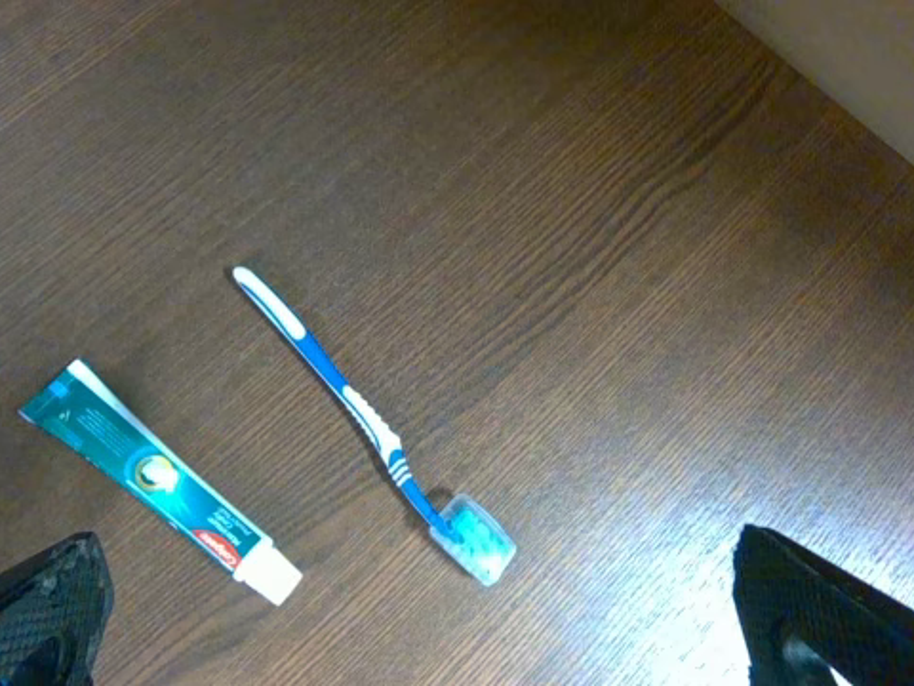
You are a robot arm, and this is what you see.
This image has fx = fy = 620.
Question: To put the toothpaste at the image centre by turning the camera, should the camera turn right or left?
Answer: left

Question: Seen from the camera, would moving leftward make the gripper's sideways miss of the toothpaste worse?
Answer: no

